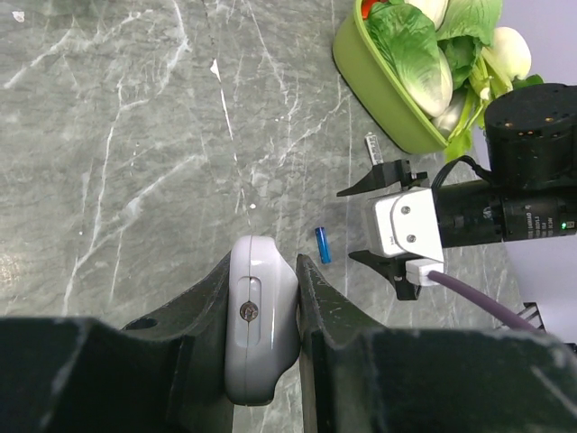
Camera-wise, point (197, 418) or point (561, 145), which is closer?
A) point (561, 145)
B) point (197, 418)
B
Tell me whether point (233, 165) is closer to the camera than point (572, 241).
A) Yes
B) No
A
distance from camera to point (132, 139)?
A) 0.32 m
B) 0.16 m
A
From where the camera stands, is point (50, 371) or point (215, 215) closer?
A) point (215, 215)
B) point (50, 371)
B
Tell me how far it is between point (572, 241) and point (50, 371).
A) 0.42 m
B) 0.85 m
B
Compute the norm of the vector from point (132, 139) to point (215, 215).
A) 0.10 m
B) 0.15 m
A
